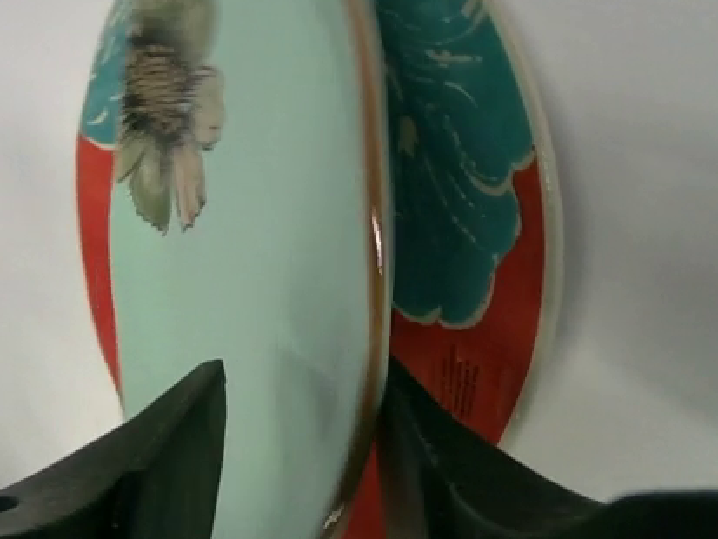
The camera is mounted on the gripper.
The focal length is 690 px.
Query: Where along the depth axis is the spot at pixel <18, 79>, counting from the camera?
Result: 36.0 cm
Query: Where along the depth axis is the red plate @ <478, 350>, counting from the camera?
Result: 16.1 cm
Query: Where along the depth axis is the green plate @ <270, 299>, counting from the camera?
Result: 17.7 cm
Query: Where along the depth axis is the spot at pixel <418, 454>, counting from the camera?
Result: 9.2 cm
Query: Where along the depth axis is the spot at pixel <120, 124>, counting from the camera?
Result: 23.6 cm
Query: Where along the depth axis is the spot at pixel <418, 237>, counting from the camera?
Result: 17.1 cm
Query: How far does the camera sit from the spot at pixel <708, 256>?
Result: 14.3 cm
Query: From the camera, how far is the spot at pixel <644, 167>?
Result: 15.0 cm
